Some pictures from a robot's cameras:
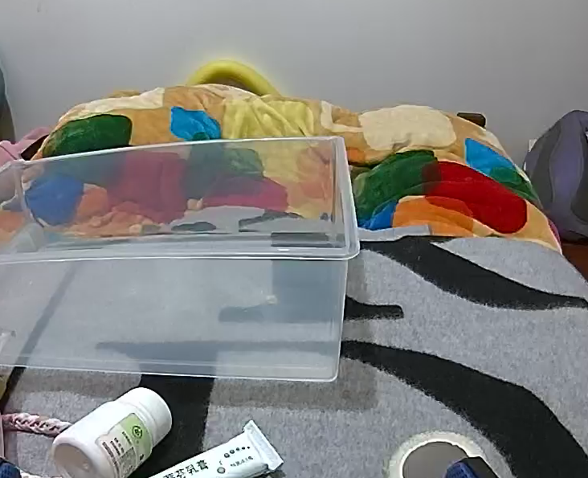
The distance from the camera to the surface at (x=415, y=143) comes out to 0.83 m.
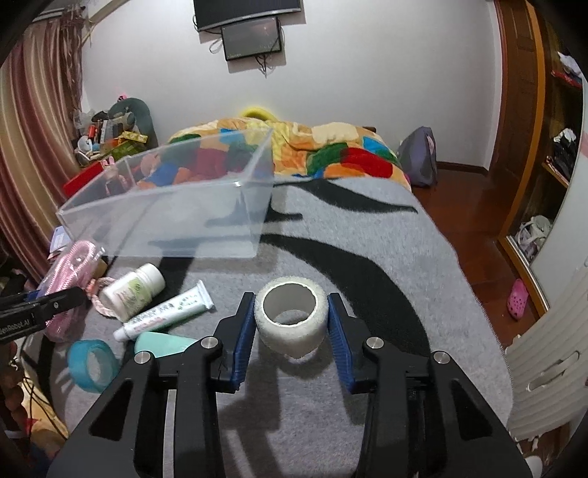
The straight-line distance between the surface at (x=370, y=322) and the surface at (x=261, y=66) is 1.72 m.
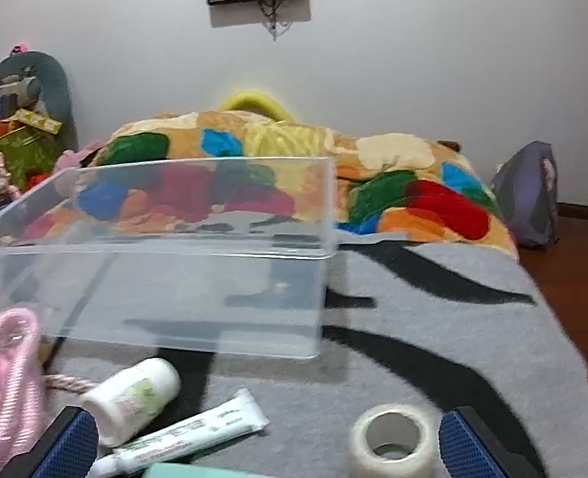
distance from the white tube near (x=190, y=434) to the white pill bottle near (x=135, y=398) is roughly 0.03 m
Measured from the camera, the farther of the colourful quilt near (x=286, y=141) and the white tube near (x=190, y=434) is the colourful quilt.
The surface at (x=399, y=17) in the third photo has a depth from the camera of 1.48 m.
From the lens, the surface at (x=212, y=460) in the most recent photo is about 0.16 m away.
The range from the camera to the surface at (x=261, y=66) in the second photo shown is 1.23 m.
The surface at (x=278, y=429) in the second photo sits 0.09 m from the camera.
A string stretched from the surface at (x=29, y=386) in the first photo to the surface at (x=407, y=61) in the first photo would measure 1.70 m.
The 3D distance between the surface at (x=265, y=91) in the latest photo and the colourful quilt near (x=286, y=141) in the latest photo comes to 0.89 m.
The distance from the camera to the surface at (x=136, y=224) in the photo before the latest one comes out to 0.17 m.
